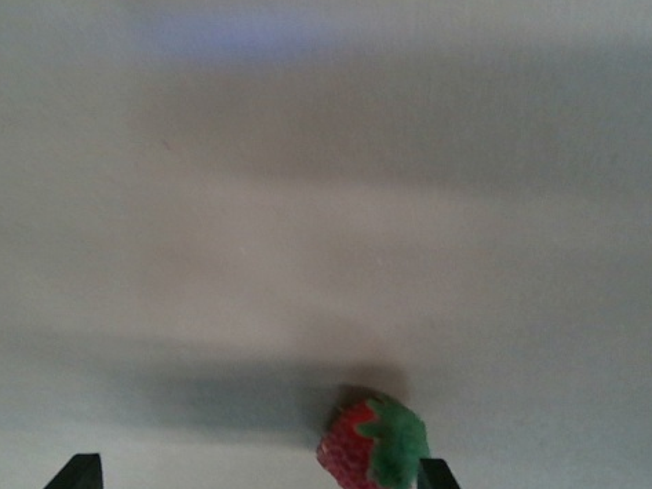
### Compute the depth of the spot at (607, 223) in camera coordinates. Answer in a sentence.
The spot at (607, 223) sits about 15.1 cm away.

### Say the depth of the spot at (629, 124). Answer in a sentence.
I'd estimate 13.9 cm.

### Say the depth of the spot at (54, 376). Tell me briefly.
About 16.9 cm from the camera.

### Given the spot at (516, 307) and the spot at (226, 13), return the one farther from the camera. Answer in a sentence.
The spot at (516, 307), it's more distant.

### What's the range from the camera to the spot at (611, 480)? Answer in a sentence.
That's 19.6 cm.

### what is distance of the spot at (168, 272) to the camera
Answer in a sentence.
It's about 15.4 cm away.

